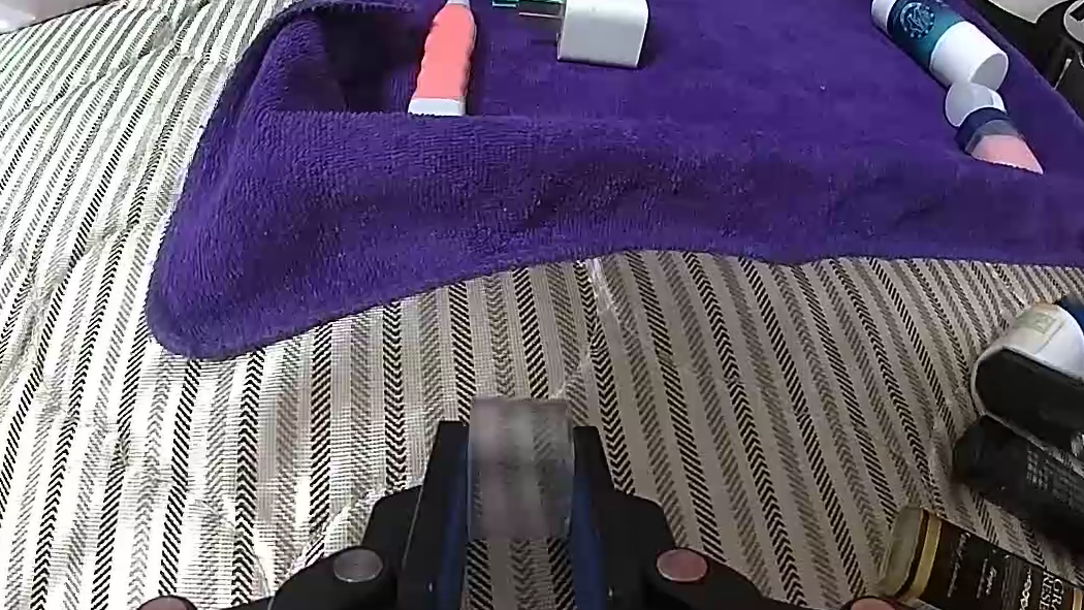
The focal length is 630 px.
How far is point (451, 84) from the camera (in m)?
0.181
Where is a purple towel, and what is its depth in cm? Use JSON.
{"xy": [627, 186], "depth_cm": 14.6}
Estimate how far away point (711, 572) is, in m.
0.076
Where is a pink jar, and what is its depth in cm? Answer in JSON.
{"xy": [1000, 141], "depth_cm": 19.7}
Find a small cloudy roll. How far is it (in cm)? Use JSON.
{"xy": [523, 480], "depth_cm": 11.6}
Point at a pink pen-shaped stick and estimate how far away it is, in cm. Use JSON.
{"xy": [442, 58], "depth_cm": 19.0}
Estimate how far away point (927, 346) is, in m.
0.154
